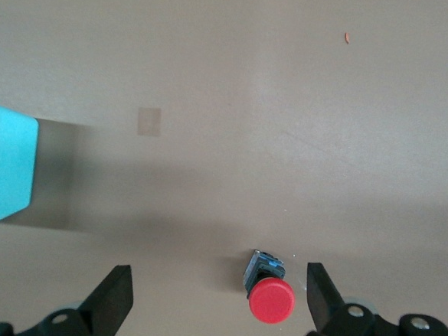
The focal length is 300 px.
The red cap: offset from the fingertips, in the hand frame? Roughly is fine.
Answer:
right 4 centimetres, down 6 centimetres and forward 7 centimetres
